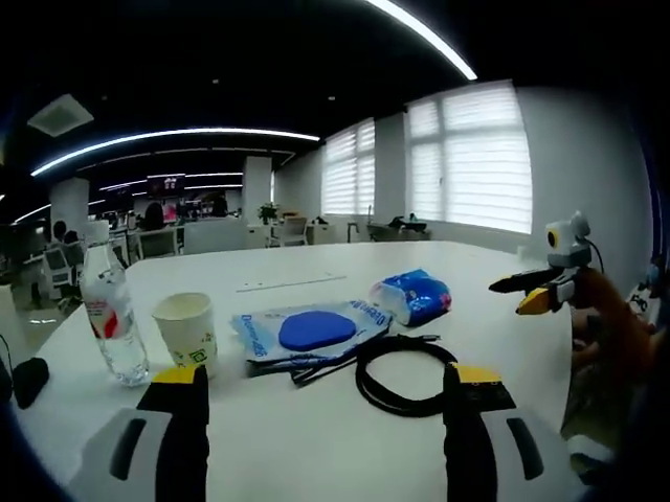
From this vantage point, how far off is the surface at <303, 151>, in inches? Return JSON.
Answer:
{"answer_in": 224.9}
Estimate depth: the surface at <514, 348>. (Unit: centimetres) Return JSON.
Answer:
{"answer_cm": 23.1}
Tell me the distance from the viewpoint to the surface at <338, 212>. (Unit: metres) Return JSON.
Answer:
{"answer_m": 4.452}
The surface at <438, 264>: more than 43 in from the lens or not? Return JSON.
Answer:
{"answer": false}
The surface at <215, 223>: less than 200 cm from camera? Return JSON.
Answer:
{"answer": true}
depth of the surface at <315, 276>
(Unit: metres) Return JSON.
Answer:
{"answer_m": 0.613}
